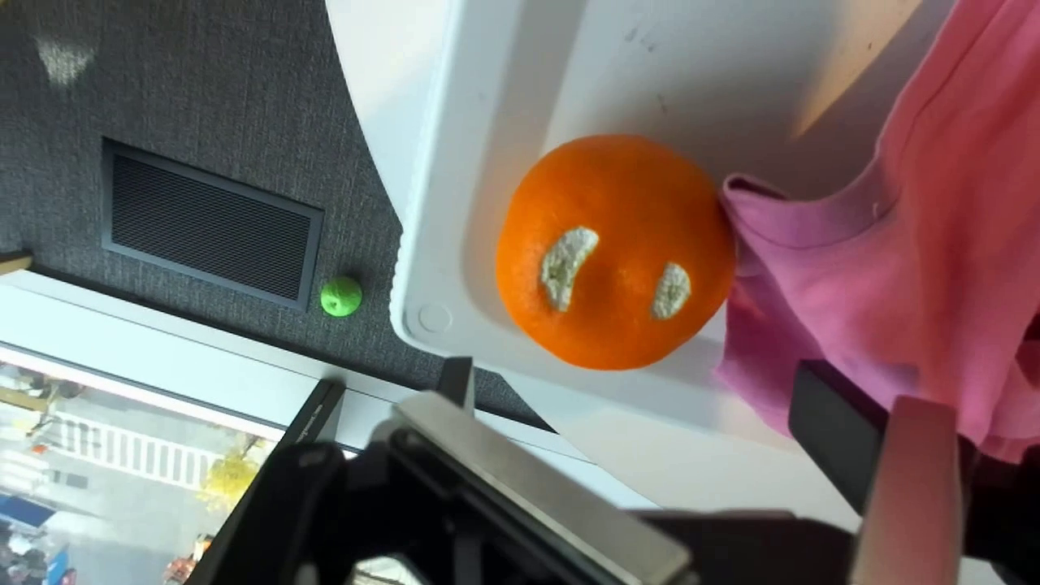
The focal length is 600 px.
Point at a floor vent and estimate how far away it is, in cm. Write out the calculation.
Pixel: (212, 223)
Opposite edges: (103, 192), (317, 262)
Size in the image = √((317 − 103)² + (262 − 192)²) = 225 px
Actual size ≈ 44.8 cm
Depth = focal length × actual size / size in the image = 600 × 44.8 / 225 = 119.5 cm
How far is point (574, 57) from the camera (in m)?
0.200
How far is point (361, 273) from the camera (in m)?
1.238
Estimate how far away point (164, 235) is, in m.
1.238
